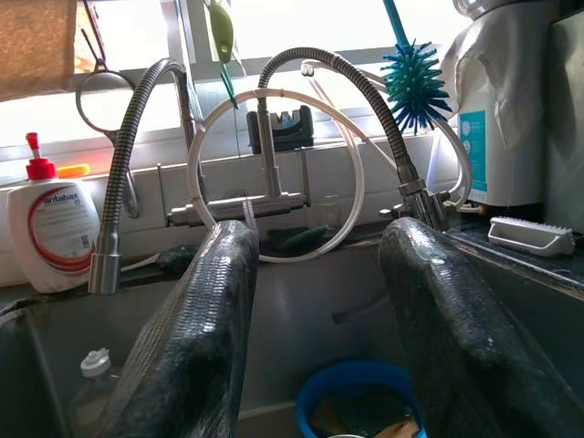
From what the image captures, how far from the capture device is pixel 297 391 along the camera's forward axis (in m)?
0.505

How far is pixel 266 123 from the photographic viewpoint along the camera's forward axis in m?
0.460

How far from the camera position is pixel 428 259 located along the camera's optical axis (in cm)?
7.4

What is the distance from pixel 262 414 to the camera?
48.9 cm

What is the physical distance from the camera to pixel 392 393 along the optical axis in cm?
47.2

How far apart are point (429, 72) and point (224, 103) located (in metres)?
0.237

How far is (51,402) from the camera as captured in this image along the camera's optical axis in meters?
0.429

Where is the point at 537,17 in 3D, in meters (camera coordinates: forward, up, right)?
(0.381, 0.215, 0.258)

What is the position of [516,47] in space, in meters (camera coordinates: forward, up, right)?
(0.389, 0.187, 0.240)

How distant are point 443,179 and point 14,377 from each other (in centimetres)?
57.9

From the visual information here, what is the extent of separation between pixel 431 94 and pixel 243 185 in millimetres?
271

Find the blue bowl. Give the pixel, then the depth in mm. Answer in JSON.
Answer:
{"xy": [356, 401], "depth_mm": 470}

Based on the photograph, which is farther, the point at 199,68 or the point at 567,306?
the point at 199,68

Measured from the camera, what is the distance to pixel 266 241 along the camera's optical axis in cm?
49.9

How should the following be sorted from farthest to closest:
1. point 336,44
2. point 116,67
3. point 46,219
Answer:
point 336,44 → point 116,67 → point 46,219

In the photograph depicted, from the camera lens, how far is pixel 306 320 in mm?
494

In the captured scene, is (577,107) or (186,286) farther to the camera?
(577,107)

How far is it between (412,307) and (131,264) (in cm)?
47.2
